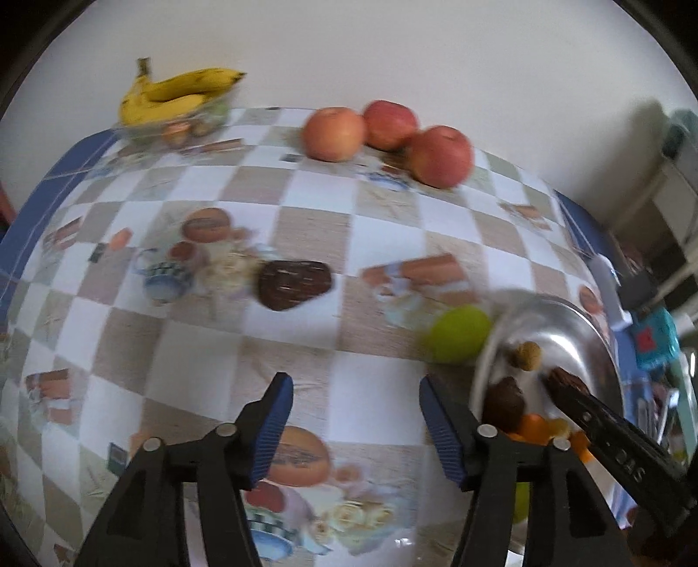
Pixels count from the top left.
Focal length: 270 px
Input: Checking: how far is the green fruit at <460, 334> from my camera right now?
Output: 0.167 m
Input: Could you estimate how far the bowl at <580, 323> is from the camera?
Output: 0.203 m
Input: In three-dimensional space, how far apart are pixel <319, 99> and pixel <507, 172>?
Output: 0.321 m
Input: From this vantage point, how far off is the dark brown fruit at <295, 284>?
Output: 0.170 m
